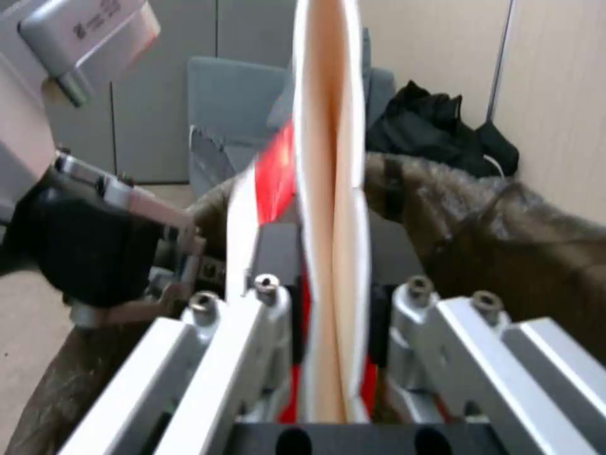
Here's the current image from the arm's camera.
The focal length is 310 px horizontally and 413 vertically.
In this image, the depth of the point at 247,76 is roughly 162 centimetres.
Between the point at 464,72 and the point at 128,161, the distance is 157 centimetres.
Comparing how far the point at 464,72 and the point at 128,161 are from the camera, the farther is the point at 128,161.
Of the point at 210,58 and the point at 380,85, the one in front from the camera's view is the point at 380,85.
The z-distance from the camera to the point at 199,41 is 161 centimetres.
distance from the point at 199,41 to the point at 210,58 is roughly 11 centimetres
